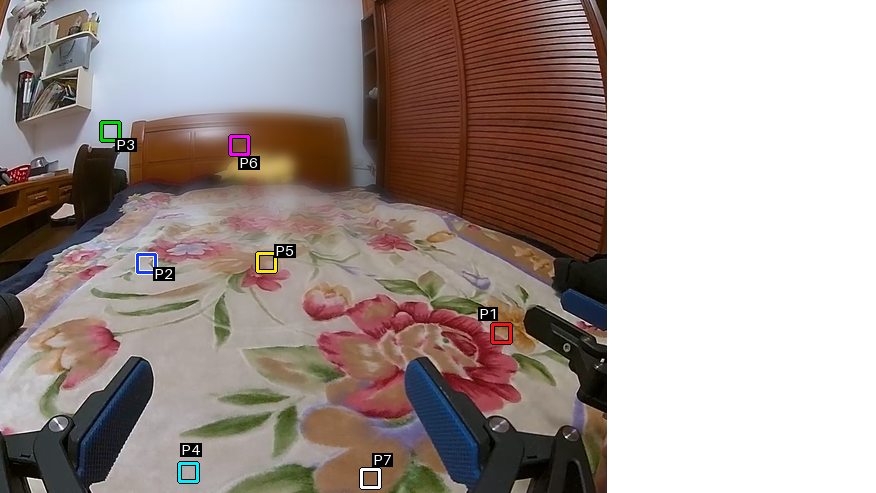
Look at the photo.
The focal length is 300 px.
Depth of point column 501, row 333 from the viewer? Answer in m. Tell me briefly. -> It's 0.392 meters away.
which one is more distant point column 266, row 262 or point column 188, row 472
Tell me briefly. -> Farther: point column 266, row 262
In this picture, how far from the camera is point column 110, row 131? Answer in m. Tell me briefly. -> Roughly 1.639 meters from the viewpoint.
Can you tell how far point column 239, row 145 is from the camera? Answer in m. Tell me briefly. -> I'd say 1.834 meters.
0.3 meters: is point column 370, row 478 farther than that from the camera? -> no
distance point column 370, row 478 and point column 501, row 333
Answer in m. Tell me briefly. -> Around 0.335 meters, point to point.
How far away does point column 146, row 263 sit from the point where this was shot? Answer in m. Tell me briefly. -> The depth is 0.586 meters.
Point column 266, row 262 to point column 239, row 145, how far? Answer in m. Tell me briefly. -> The distance is about 1.409 meters.
